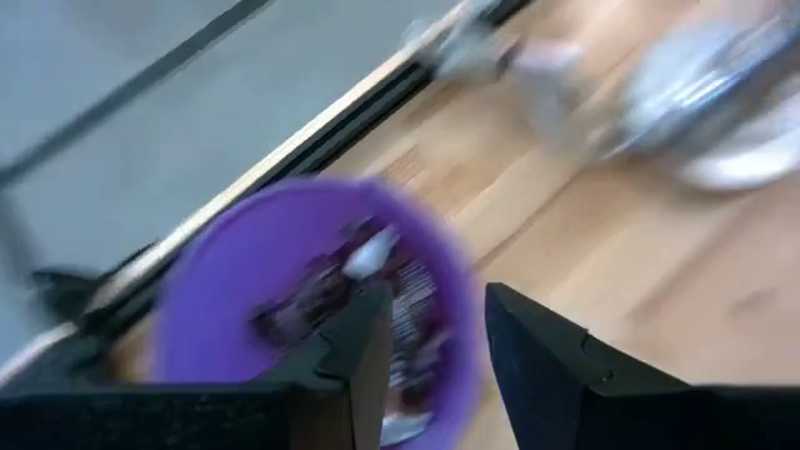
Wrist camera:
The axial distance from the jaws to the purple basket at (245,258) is 10cm.
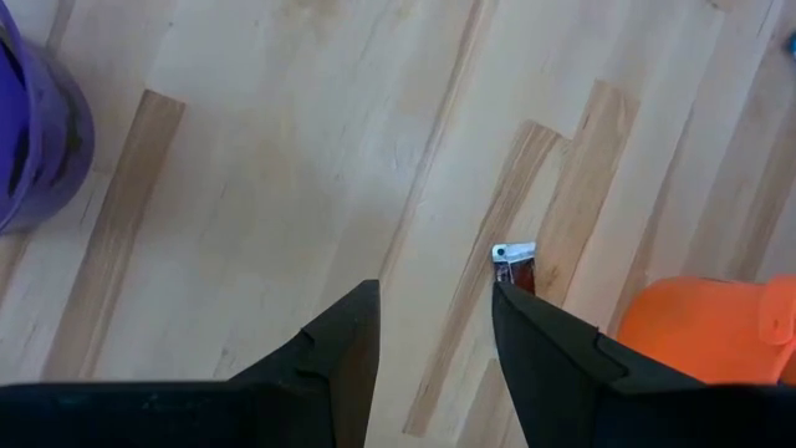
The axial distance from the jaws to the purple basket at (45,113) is 7cm.
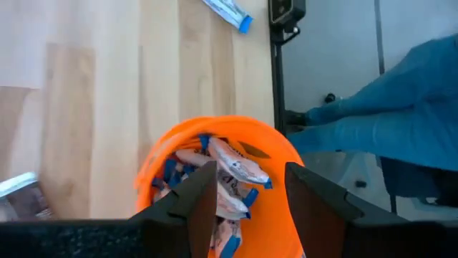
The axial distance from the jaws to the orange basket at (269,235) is 8cm.
